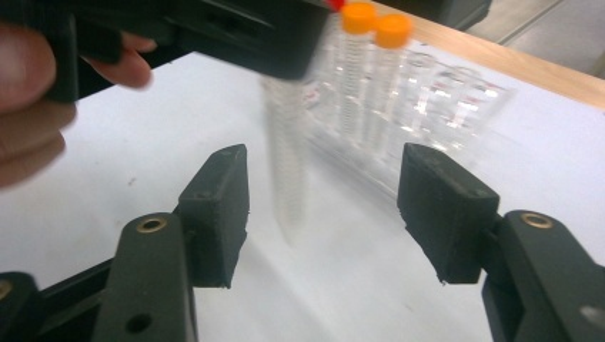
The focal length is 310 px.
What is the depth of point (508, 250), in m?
0.067
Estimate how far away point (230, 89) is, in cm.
34.2
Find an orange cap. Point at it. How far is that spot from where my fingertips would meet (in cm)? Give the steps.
Where the fingertips would meet: at (326, 189), depth ~ 11.2 cm
Orange cap: at (394, 24), depth ~ 17.0 cm
Ahead = object depth - fingertip depth = 17.0 - 11.2 = 5.8 cm
Right of the fingertips ~ 4.2 cm
Down from the fingertips ~ -8.7 cm
Total distance = sqrt(ahead**2 + right**2 + down**2) = sqrt(5.8**2 + 4.2**2 + (-8.7)**2) = 11.3 cm
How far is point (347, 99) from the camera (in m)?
0.220
